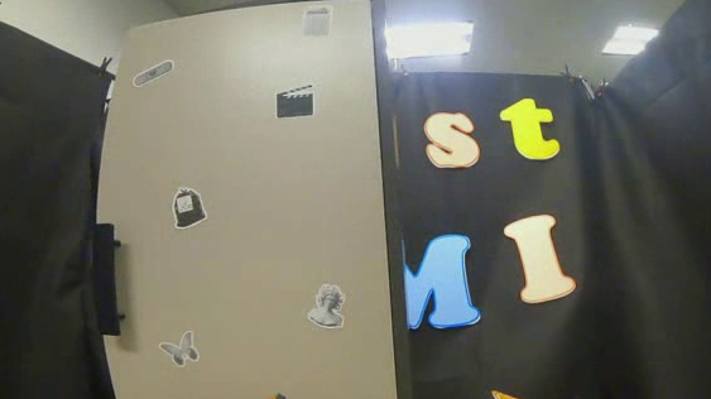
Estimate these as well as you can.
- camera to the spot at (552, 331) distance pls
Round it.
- 99 centimeters
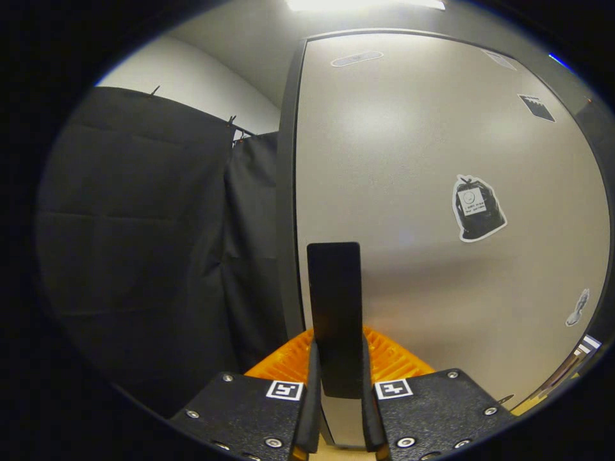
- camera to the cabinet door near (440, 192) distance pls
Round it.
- 13 centimeters
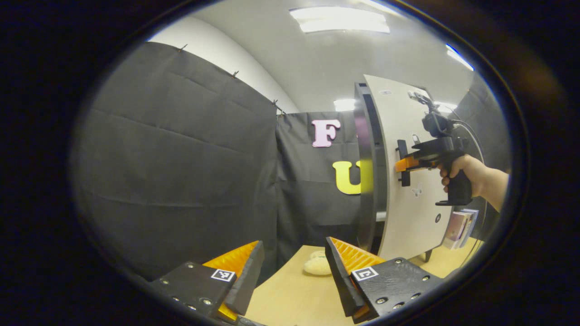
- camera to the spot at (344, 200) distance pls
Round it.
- 112 centimeters
